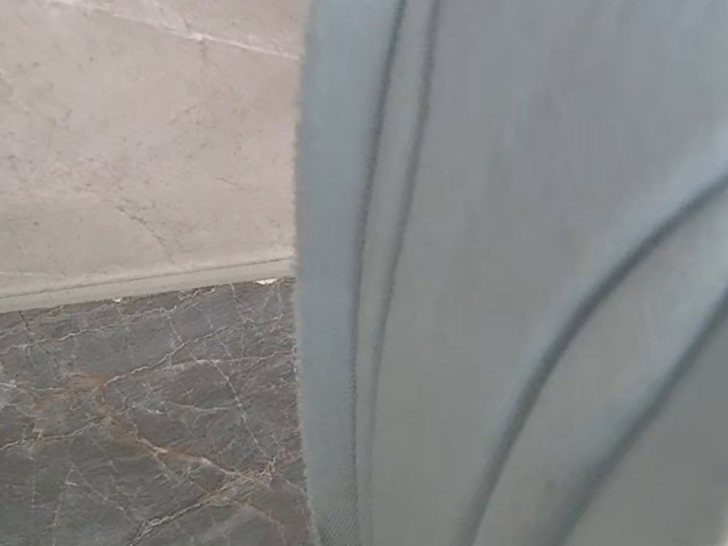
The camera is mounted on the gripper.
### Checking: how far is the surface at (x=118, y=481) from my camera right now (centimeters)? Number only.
26.3

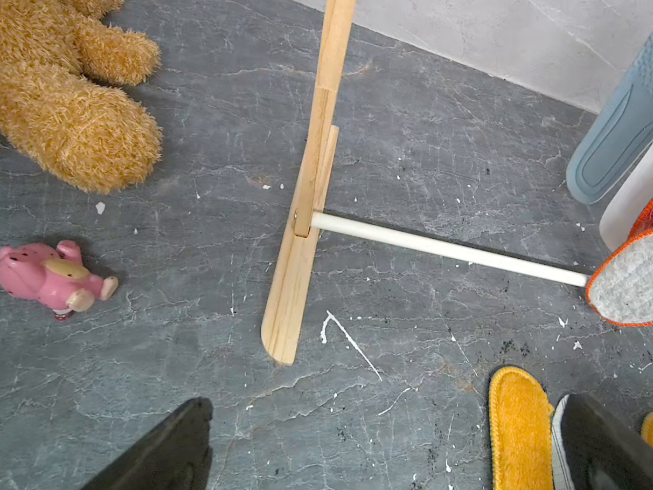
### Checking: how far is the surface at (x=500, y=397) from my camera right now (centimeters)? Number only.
29.6

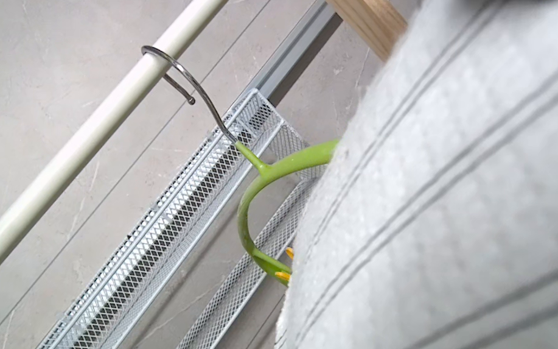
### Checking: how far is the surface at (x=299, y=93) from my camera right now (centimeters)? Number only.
59.8

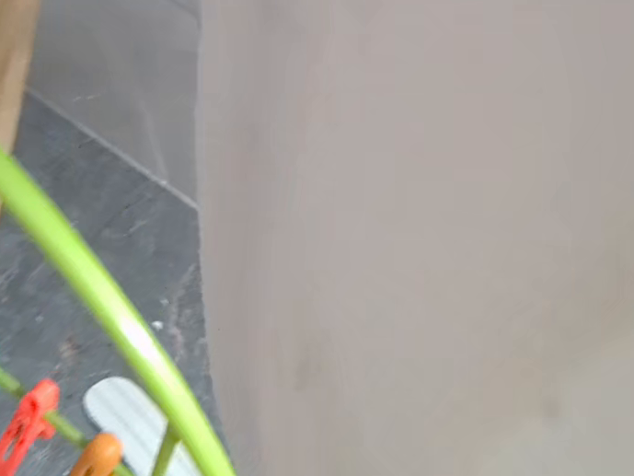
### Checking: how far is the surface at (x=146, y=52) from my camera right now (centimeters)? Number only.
78.4

